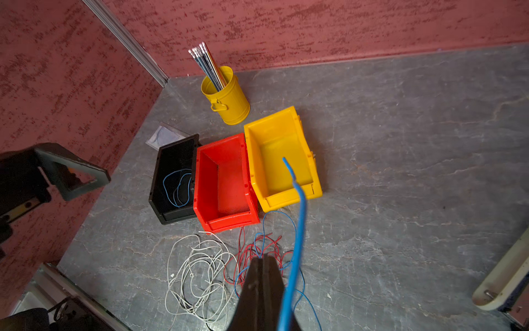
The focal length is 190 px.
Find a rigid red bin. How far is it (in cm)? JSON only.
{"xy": [224, 206], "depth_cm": 43.7}
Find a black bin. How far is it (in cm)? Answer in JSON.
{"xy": [177, 154], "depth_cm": 51.2}
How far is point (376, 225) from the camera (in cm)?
32.6
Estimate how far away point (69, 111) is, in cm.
58.1
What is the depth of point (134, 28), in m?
0.666
